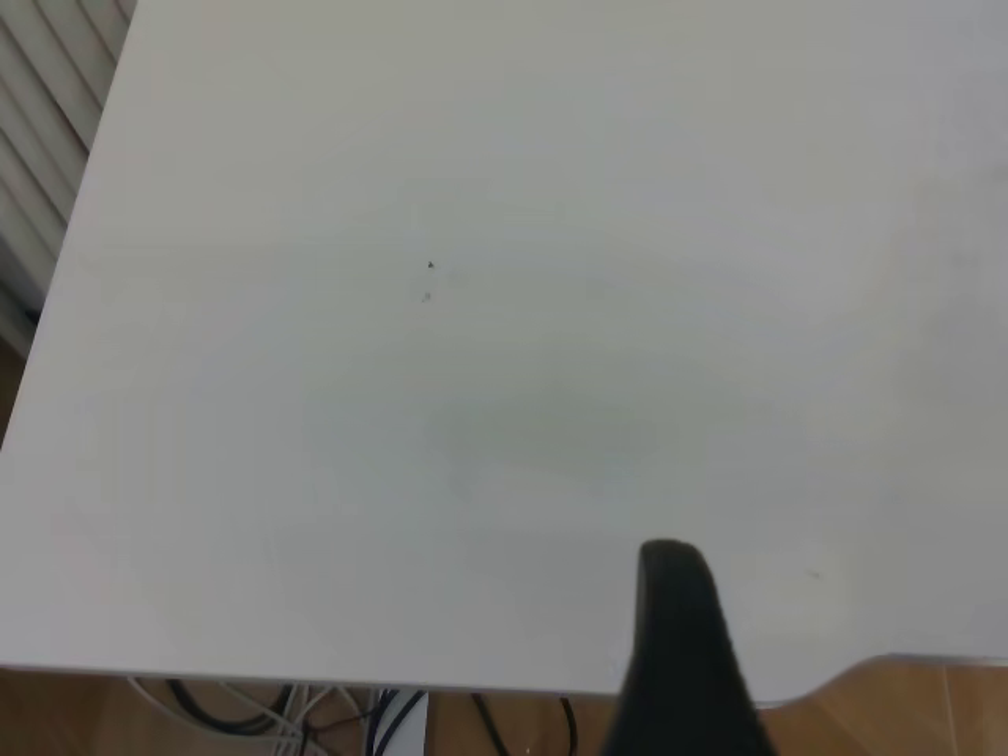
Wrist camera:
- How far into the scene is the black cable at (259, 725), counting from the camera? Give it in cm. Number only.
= 120.9
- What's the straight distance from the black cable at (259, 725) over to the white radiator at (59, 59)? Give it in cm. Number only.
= 80.4
